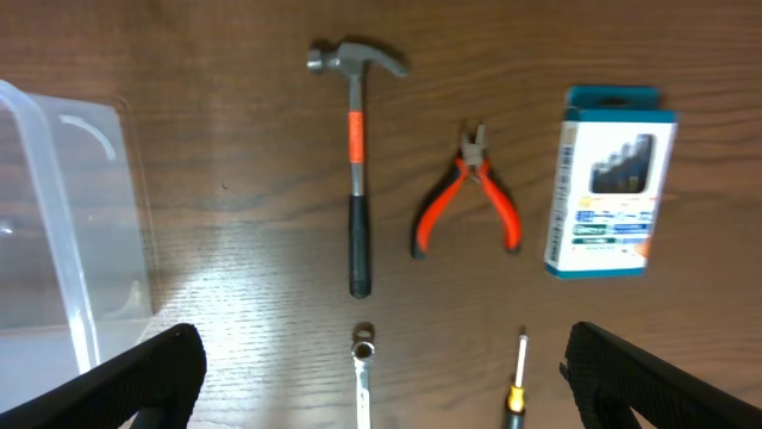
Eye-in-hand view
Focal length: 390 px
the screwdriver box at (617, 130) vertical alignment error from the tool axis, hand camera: 0.9 cm up.
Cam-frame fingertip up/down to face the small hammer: Up.
